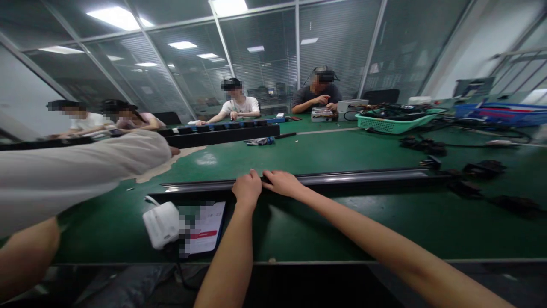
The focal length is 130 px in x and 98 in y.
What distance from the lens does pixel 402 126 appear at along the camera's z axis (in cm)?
70.5

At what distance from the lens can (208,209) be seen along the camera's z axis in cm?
36.6

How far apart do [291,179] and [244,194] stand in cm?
12.5

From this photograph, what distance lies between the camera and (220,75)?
5.737 m

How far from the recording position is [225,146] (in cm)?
83.5

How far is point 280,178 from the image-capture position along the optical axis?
1.127 feet

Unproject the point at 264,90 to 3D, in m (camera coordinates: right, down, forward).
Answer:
(-0.316, -2.522, 3.745)

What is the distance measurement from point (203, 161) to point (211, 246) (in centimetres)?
49.7

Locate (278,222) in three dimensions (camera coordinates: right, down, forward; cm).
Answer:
(0.8, 21.4, 33.6)

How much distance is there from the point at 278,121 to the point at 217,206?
106.7cm

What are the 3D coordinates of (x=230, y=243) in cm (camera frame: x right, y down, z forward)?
(-8.3, 21.1, 24.9)

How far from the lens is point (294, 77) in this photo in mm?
4515

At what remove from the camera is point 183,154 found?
780 millimetres

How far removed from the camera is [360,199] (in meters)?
0.410

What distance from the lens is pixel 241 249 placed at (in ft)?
0.803

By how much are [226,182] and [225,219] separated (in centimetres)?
17.1

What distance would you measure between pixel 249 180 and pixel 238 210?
9.6 centimetres
